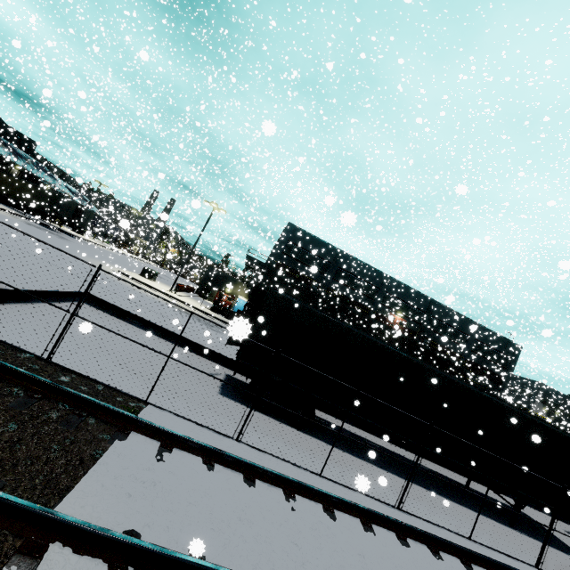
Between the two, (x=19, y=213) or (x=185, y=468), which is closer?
(x=185, y=468)

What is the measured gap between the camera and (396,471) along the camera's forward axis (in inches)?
408

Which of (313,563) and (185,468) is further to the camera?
(185,468)

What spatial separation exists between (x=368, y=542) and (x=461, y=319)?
46.1 metres

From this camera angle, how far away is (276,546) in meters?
3.71

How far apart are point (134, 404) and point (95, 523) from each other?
283cm

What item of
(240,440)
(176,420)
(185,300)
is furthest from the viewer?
(185,300)

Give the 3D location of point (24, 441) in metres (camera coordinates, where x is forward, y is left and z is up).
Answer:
(3.47, 3.17, -1.90)

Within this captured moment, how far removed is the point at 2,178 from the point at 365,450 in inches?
1887

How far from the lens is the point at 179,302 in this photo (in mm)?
25969

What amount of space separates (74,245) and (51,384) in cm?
3356

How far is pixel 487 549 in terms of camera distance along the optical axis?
6.85m

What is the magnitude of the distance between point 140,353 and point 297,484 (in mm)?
6943

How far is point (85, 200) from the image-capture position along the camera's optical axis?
6894 cm

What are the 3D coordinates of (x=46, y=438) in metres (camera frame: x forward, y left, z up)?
(3.67, 3.06, -1.98)

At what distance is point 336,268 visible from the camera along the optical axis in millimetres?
40344

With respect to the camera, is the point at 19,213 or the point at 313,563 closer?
the point at 313,563

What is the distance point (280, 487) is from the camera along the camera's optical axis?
16.3 feet

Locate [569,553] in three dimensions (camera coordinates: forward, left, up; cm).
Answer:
(1070, -1068, -1008)

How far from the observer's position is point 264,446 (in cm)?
656

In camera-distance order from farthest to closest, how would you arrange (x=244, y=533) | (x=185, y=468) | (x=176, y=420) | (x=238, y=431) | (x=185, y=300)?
(x=185, y=300)
(x=238, y=431)
(x=176, y=420)
(x=185, y=468)
(x=244, y=533)

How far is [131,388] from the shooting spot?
6230 mm

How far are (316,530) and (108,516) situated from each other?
303cm
